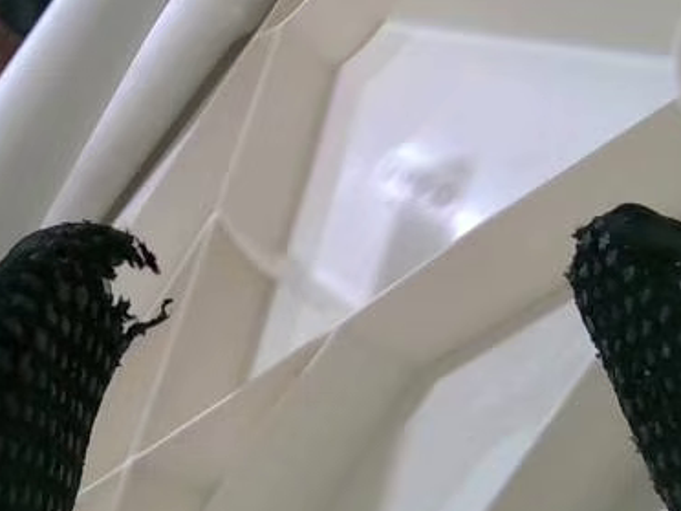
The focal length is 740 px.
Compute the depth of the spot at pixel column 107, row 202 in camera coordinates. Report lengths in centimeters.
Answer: 35.1
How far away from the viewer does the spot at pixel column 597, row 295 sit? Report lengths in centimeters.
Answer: 9.6
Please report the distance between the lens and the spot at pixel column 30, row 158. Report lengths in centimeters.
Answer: 26.8
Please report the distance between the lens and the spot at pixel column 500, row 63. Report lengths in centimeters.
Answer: 22.3
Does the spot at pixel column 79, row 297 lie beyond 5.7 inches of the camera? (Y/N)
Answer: N.
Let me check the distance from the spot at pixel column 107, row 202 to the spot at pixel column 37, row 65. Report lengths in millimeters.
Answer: 93
